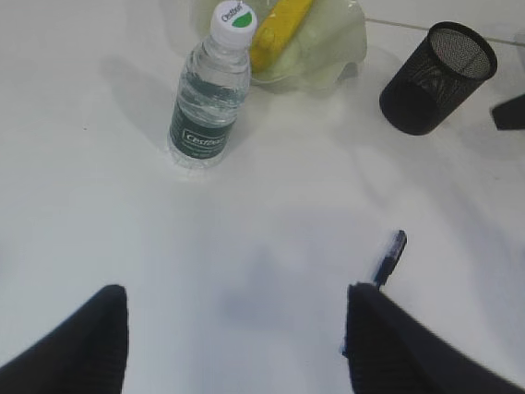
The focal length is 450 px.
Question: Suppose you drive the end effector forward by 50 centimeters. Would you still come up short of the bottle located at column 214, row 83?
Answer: no

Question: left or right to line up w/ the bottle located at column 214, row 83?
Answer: left

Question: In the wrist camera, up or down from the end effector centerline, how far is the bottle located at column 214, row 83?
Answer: up by 2.8 centimeters

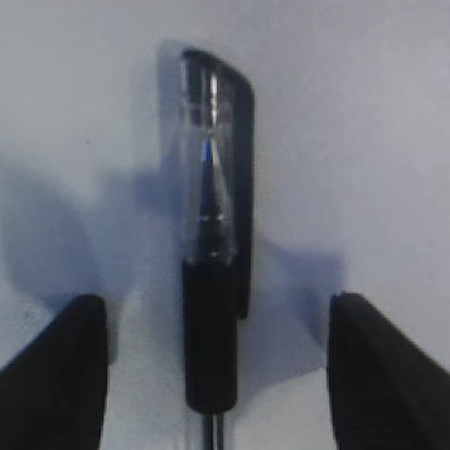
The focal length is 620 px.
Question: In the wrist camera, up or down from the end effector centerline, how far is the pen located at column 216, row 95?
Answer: up by 5.0 centimeters

